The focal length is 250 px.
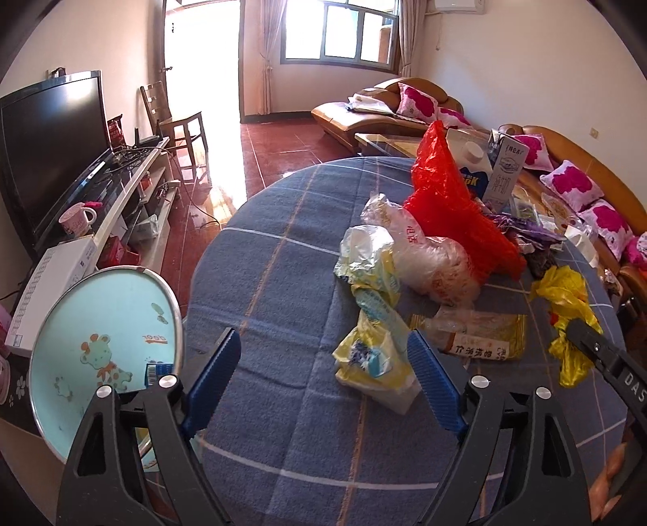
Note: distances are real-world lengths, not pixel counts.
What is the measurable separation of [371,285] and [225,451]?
0.135 meters

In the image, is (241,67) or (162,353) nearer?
(162,353)

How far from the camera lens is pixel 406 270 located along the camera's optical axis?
191 mm

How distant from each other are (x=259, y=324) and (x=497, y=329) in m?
0.180

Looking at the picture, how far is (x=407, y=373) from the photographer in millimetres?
124

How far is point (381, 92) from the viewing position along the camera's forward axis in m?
2.080

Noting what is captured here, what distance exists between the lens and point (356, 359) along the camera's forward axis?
0.133m

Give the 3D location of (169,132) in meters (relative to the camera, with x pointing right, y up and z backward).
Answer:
(-1.455, 1.257, -1.772)

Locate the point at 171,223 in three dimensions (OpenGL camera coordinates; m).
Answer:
(-0.893, 0.247, -1.259)

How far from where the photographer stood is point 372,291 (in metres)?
0.155

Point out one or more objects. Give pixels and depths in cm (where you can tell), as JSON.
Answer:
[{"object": "turquoise waste bin", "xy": [102, 348]}, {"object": "flat snack packet", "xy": [482, 340], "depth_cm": 15.2}]

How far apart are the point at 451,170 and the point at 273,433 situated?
9.19 inches

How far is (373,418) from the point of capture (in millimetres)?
127

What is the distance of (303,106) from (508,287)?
3608 millimetres

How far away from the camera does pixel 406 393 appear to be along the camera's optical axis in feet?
0.395

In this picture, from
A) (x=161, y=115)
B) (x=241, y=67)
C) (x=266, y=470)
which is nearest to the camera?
(x=266, y=470)

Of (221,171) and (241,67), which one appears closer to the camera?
(221,171)

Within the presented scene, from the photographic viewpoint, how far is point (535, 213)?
0.321m
